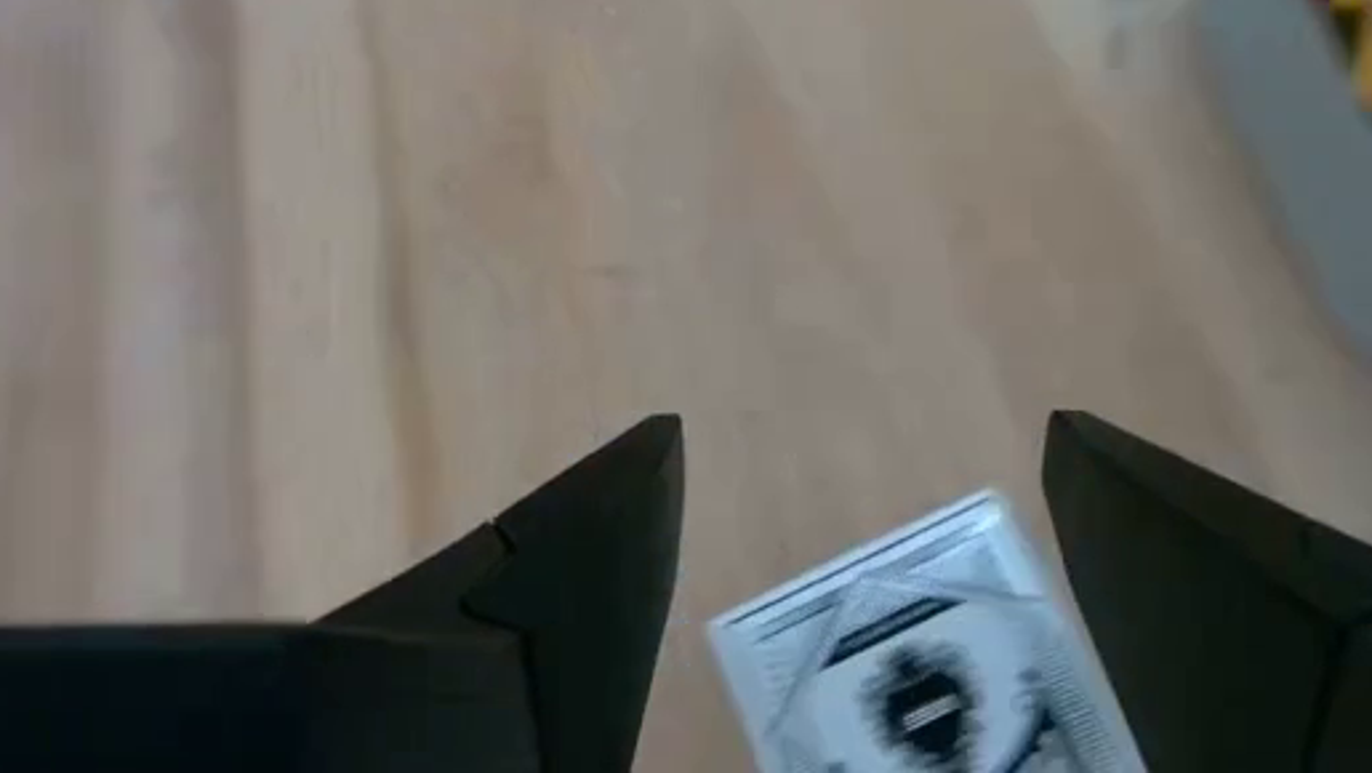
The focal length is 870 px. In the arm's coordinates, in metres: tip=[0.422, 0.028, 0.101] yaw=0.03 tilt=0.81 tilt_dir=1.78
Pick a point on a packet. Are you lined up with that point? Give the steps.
Packet: pixel (923, 654)
Spot straight below the gripper: (898, 541)
Gap right in the image: about 0.003 m
Gap up in the image: about -0.022 m
Image right, in the arm's axes = (cos(yaw), sin(yaw)) = (cos(0.03), sin(0.03)) = (1.000, 0.030)
Image up, in the arm's axes = (-sin(yaw), cos(yaw)) = (-0.030, 1.000)
Move = gap right * image right + gap up * image up = 0.003 * (1.000, 0.030) + (-0.022) * (-0.030, 1.000) = (0.004, -0.022) m
New position = tip + move = (0.422, 0.028) + (0.004, -0.022) = (0.426, 0.006) m
Distance to move = sqrt(0.004^2 + (-0.022)^2) = 0.022 m
Lined up (within 0.02 m)? 0.022 >= 0.02, so no
